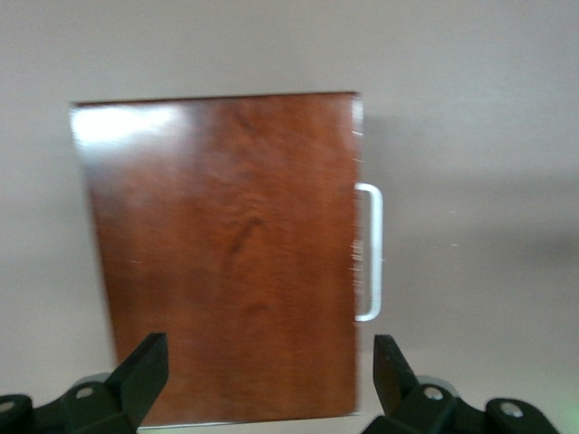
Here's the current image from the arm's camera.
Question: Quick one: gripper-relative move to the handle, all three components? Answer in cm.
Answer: 13.7cm to the right, 7.6cm up, 39.6cm forward

